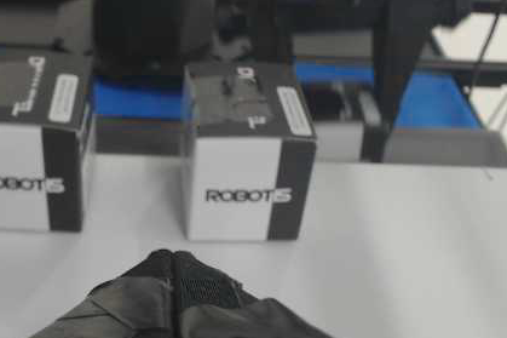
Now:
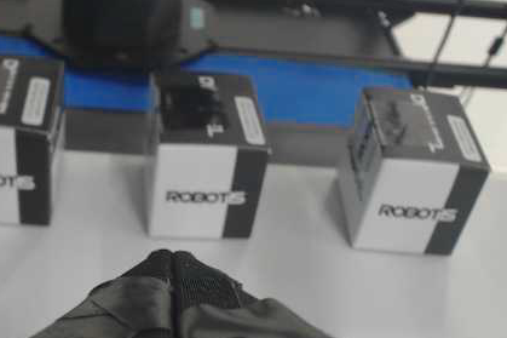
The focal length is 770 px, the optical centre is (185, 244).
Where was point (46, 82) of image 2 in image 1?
[74, 79]
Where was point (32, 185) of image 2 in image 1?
[61, 188]
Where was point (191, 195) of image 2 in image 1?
[233, 194]
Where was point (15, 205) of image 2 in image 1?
[44, 210]
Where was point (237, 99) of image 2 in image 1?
[279, 89]
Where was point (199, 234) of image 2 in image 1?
[241, 236]
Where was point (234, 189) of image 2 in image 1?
[279, 186]
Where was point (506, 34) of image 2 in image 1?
out of view
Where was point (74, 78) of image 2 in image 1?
[103, 87]
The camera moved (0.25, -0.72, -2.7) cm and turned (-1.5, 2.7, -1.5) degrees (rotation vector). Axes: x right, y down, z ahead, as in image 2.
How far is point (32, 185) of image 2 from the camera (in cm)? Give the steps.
Match in image 1: (61, 188)
Lens distortion: small
With the camera's turn undone = (61, 188) rotated by (1.5, -2.7, 1.5) degrees = (25, 163)
Disparity in y = 163 - 185 = -22 px
Pixels from centre = 163 - 244 = -81 px
Depth = (focal length · move down - pixels from centre · move ahead) / disparity = (770 · (-0.72) - (-81) · (-2.7)) / (-22) = (-554.4 - 218.7) / (-22) = -773.1 / (-22) = 35.1 cm
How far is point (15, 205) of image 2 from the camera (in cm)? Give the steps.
Match in image 1: (44, 210)
Lens distortion: small
With the camera's turn undone = (44, 210) rotated by (1.5, -2.7, 1.5) degrees = (7, 185)
Disparity in y = 185 - 205 = -20 px
Pixels from centre = 185 - 244 = -59 px
Depth = (focal length · move down - pixels from centre · move ahead) / disparity = (770 · (-0.72) - (-59) · (-2.7)) / (-20) = (-554.4 - 159.3) / (-20) = -713.7 / (-20) = 35.7 cm
